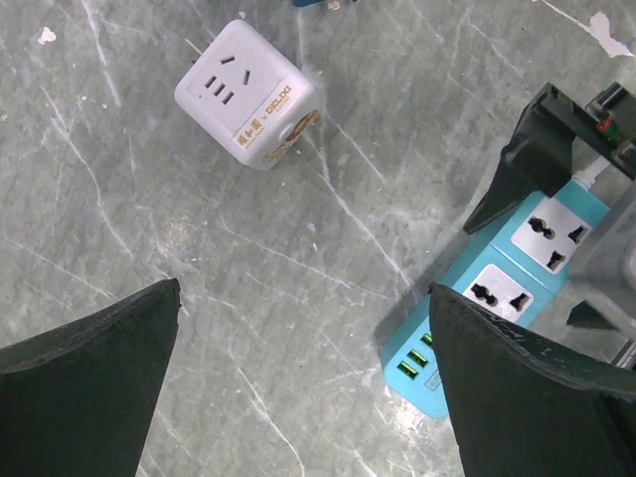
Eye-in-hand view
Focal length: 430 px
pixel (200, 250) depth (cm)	29
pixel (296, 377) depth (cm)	29
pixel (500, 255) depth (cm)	24
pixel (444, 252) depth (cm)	28
